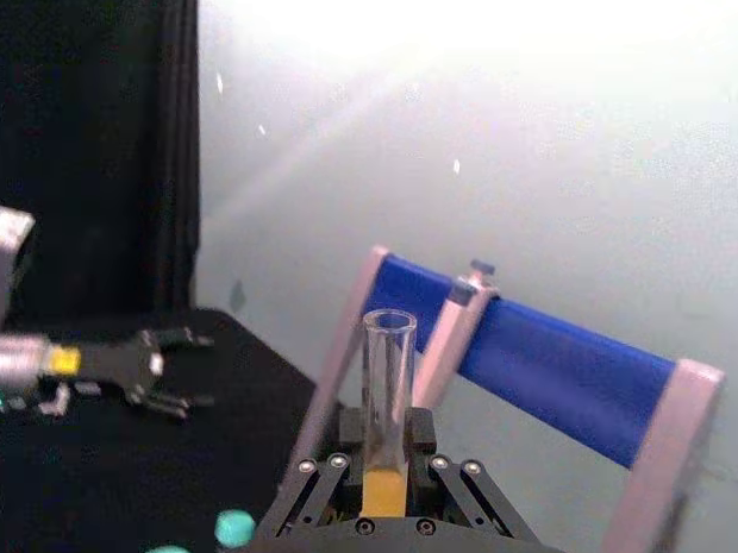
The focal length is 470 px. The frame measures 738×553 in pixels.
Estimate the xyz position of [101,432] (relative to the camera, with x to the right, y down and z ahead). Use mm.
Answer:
(-309, 181, 536)

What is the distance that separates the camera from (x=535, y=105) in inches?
17.15

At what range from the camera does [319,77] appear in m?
0.678

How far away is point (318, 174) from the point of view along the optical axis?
696 millimetres

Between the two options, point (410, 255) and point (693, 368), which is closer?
point (693, 368)

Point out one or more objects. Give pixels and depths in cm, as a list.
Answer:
- test tube (387, 381): 13.7 cm

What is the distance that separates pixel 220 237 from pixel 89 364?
1.856ft

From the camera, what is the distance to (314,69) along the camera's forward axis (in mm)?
683

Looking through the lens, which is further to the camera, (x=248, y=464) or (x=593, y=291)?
(x=248, y=464)

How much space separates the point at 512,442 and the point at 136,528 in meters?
0.368

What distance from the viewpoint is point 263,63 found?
79.1cm

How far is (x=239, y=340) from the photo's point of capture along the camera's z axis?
840mm

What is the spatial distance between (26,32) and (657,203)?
0.965m

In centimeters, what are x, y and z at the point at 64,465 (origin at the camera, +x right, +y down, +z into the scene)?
(-31.3, 19.5, 47.5)

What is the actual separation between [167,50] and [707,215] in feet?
3.209

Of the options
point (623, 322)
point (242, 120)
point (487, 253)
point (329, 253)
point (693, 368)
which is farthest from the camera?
point (242, 120)

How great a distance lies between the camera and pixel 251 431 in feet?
1.928

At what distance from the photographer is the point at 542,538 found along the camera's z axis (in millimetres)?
464
